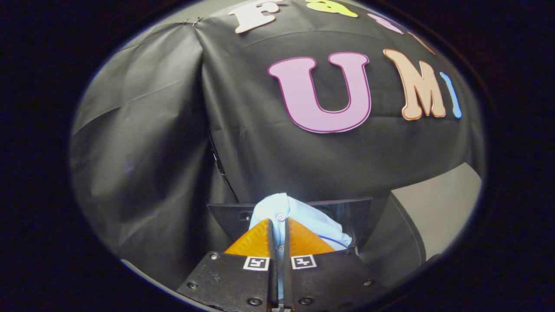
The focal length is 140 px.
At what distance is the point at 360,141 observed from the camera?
0.408 m

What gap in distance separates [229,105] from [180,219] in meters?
0.432

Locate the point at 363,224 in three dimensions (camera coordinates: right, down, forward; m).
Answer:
(0.179, 0.156, 0.242)

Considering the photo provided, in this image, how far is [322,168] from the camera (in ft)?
1.584

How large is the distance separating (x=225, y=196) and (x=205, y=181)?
0.095 m

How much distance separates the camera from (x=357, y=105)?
0.348 metres

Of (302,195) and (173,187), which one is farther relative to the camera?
(302,195)

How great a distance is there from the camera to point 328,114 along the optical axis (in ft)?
1.293

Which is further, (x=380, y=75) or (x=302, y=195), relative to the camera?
(x=302, y=195)

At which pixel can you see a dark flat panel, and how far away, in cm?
[351,208], 22.7 cm

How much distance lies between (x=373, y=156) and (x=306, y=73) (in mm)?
381

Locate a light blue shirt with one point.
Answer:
[303, 216]

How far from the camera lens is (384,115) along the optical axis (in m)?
0.337

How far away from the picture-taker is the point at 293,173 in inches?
20.14

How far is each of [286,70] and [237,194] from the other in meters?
0.506

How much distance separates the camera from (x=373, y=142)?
0.397 meters

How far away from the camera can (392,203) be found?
19.9 centimetres

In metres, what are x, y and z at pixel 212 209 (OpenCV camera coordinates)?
(-0.161, 0.129, 0.289)

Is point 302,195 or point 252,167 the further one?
point 302,195
